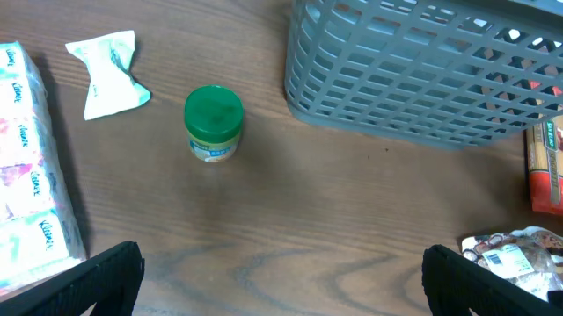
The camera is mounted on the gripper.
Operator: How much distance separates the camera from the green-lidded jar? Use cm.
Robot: 32.0 cm
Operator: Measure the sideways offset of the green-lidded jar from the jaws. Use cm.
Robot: left 7.7 cm
